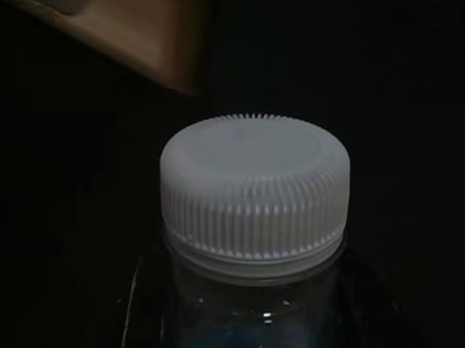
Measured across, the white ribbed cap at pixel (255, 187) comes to 2.7 centimetres.
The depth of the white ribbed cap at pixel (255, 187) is 6.9 centimetres.
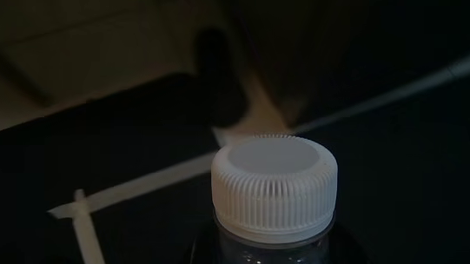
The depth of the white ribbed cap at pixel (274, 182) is 7.0 centimetres.
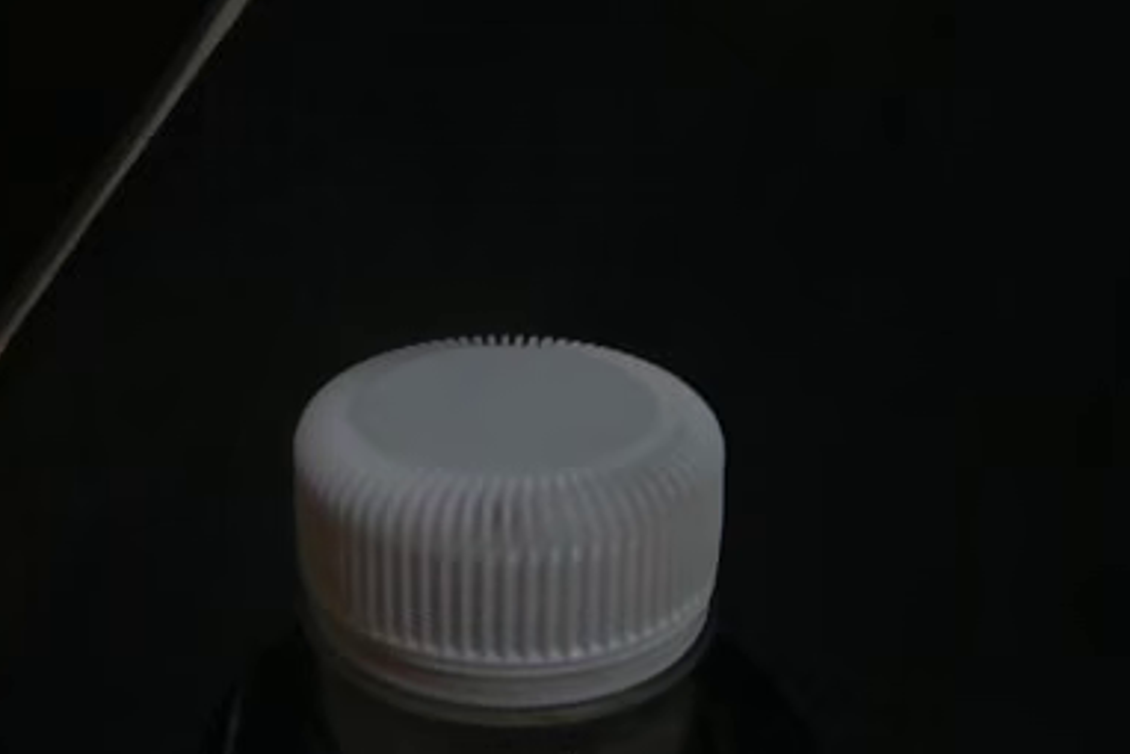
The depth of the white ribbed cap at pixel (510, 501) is 6.9 centimetres.
